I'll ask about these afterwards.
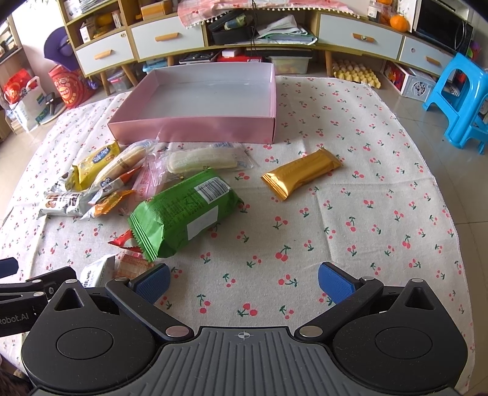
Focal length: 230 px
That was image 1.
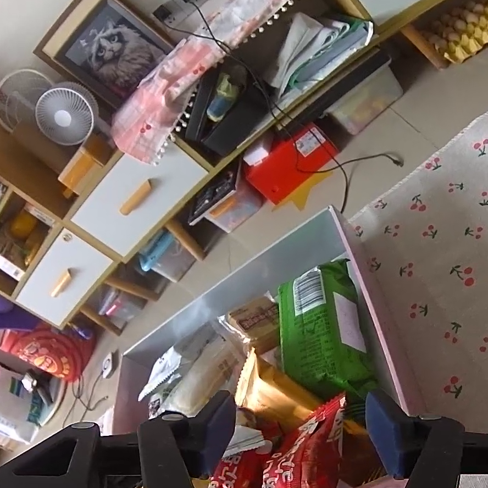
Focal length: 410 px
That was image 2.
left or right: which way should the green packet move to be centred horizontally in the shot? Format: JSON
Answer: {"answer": "left"}
